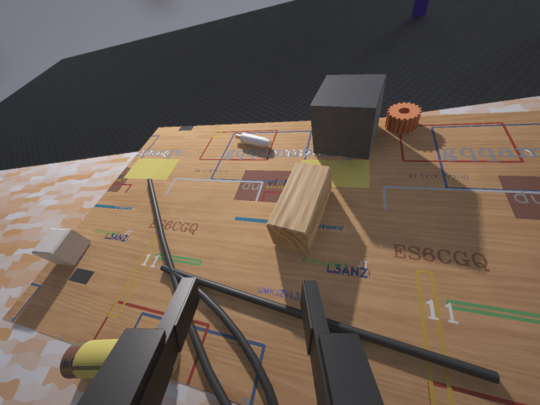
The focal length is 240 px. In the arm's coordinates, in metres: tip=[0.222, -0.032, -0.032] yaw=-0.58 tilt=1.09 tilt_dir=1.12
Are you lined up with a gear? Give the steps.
Gear: pixel (403, 121)
Where the gripper would land, going straight down: (258, 300)
Gap right in the image ≈ 0.136 m
Gap up in the image ≈ 0.155 m
Image right, in the arm's axes = (cos(yaw), sin(yaw)) = (cos(-0.58), sin(-0.58)) = (0.836, -0.548)
Image up, in the arm's axes = (-sin(yaw), cos(yaw)) = (0.548, 0.836)
Move = gap right × image right + gap up × image up = 0.136 × (0.836, -0.548) + 0.155 × (0.548, 0.836) = (0.199, 0.055) m
New position = tip + move = (0.222, -0.032) + (0.199, 0.055) = (0.421, 0.023) m
Distance to move = √(0.199² + 0.055²) = 0.206 m
Lined up (within 0.02 m)? 0.206 ≥ 0.02, so no
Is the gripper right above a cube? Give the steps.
Cube: pixel (346, 115)
Where the gripper would land, going straight down: (258, 300)
Gap right in the image ≈ 0.080 m
Gap up in the image ≈ 0.134 m
Image right, in the arm's axes = (cos(yaw), sin(yaw)) = (cos(-0.58), sin(-0.58)) = (0.836, -0.548)
Image up, in the arm's axes = (-sin(yaw), cos(yaw)) = (0.548, 0.836)
Move = gap right × image right + gap up × image up = 0.080 × (0.836, -0.548) + 0.134 × (0.548, 0.836) = (0.140, 0.068) m
New position = tip + move = (0.222, -0.032) + (0.140, 0.068) = (0.362, 0.036) m
Distance to move = √(0.140² + 0.068²) = 0.156 m
Lined up (within 0.02 m)? 0.156 ≥ 0.02, so no
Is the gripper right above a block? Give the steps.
Block: pixel (301, 207)
Where the gripper would land, going straight down: (258, 300)
Gap right in the image ≈ 0.035 m
Gap up in the image ≈ 0.055 m
Image right, in the arm's axes = (cos(yaw), sin(yaw)) = (cos(-0.58), sin(-0.58)) = (0.836, -0.548)
Image up, in the arm's axes = (-sin(yaw), cos(yaw)) = (0.548, 0.836)
Move = gap right × image right + gap up × image up = 0.035 × (0.836, -0.548) + 0.055 × (0.548, 0.836) = (0.059, 0.027) m
New position = tip + move = (0.222, -0.032) + (0.059, 0.027) = (0.281, -0.005) m
Distance to move = √(0.059² + 0.027²) = 0.065 m
Lined up (within 0.02 m)? 0.065 ≥ 0.02, so no
